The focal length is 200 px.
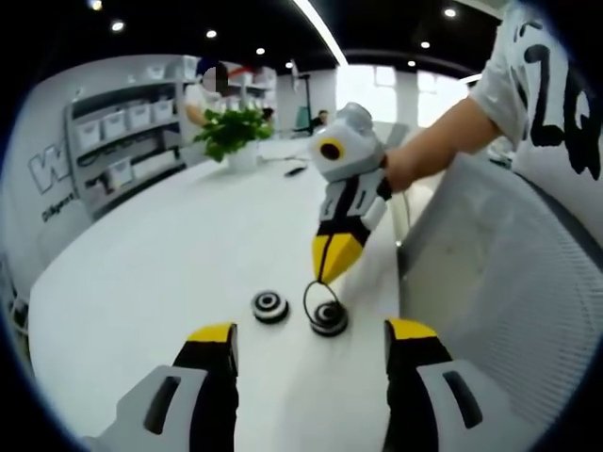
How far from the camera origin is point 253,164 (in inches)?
33.12

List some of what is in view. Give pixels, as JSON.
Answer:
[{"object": "thin black rubber ring", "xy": [314, 293]}]

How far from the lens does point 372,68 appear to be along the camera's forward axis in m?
3.508

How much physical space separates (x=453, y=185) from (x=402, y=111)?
198.80 inches

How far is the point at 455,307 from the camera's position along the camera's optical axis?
165 millimetres

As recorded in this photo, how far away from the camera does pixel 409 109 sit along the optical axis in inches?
147.22

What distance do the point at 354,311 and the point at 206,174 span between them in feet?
3.077

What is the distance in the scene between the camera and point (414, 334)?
0.082 meters

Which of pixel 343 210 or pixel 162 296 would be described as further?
pixel 162 296

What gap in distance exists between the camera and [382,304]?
22.4cm

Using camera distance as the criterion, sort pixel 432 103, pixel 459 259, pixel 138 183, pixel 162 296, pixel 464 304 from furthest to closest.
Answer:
pixel 432 103 → pixel 138 183 → pixel 162 296 → pixel 459 259 → pixel 464 304

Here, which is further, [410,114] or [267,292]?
[410,114]

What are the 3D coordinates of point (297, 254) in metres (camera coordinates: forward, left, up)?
(0.319, 0.016, -0.037)

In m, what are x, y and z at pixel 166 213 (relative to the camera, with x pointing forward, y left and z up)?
(0.514, 0.442, 0.057)

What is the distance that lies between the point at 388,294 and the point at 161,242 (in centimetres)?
46.6

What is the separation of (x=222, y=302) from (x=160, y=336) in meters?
0.106

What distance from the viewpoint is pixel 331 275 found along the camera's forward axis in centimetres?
17.6

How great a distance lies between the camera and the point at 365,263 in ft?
0.959
